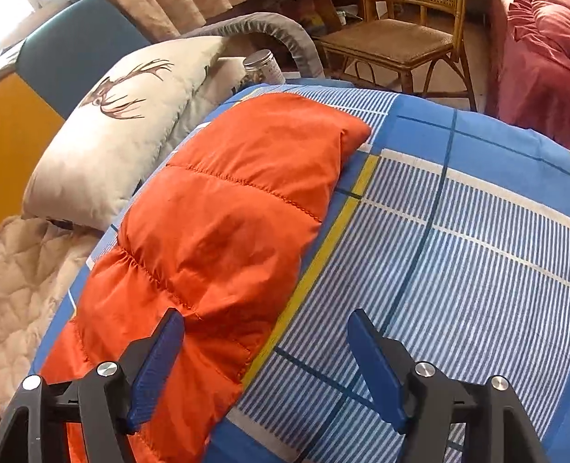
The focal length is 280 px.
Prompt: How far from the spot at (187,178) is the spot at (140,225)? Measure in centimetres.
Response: 3.9 centimetres

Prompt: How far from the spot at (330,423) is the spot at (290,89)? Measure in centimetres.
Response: 26.4 centimetres

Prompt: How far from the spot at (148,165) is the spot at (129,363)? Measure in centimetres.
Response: 39.0 centimetres

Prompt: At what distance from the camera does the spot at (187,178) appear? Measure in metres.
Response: 0.155 metres

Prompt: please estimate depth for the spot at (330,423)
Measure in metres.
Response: 0.100 metres

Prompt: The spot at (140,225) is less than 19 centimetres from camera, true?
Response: yes

